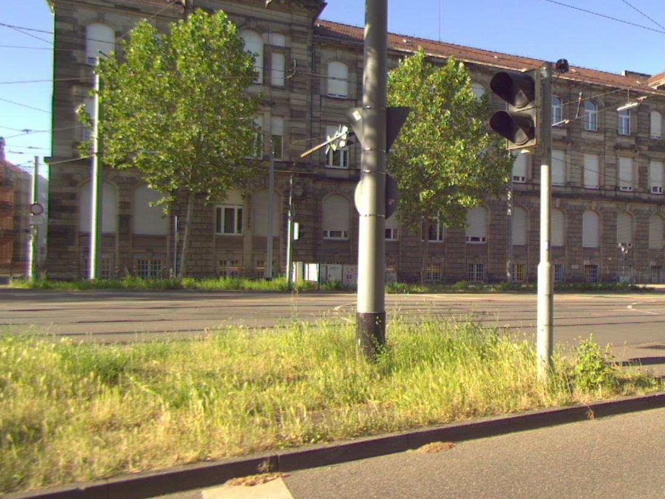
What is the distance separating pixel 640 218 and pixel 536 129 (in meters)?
47.2

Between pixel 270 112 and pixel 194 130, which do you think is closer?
pixel 194 130

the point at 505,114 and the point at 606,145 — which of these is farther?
the point at 606,145

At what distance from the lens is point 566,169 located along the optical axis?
147 ft

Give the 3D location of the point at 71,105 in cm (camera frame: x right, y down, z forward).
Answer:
(-1410, -764, 3584)

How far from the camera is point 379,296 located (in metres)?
7.10

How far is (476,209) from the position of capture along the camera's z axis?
141ft

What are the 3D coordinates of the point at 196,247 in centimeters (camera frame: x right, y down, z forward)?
(-768, -12, 3646)

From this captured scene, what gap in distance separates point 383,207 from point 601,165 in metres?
44.5

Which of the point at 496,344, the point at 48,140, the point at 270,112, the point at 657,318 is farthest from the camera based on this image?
the point at 270,112

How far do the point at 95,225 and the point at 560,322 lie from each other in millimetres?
23812

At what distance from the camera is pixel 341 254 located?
4008 centimetres

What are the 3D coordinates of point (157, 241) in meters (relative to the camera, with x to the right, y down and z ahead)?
(-9.96, -0.42, 37.13)

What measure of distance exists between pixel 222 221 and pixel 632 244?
107 feet

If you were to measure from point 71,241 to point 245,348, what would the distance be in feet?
103

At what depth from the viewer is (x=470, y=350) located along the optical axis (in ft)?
19.8

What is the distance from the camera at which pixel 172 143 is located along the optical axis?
110ft

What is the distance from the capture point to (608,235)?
4574 cm

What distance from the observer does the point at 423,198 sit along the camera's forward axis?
99.9 ft

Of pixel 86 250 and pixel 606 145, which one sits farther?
pixel 606 145

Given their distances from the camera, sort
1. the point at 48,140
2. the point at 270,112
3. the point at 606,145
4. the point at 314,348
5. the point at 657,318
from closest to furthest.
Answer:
the point at 314,348, the point at 657,318, the point at 48,140, the point at 270,112, the point at 606,145

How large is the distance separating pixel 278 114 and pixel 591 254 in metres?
26.3

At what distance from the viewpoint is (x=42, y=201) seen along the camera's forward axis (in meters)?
33.0
